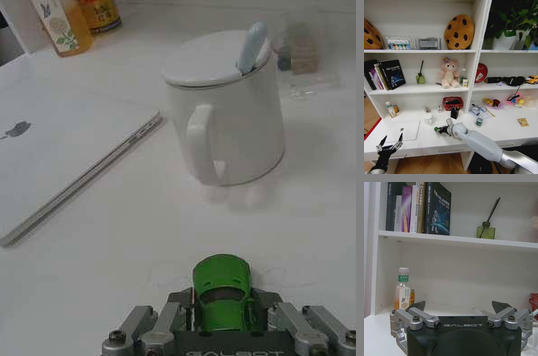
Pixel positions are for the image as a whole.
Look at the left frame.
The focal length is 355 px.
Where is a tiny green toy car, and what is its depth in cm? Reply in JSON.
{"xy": [223, 293], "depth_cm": 20.2}
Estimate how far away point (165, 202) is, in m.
0.302
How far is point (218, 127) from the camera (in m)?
0.255
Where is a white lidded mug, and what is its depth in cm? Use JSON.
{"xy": [223, 108], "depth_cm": 24.6}
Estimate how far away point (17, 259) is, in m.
0.294
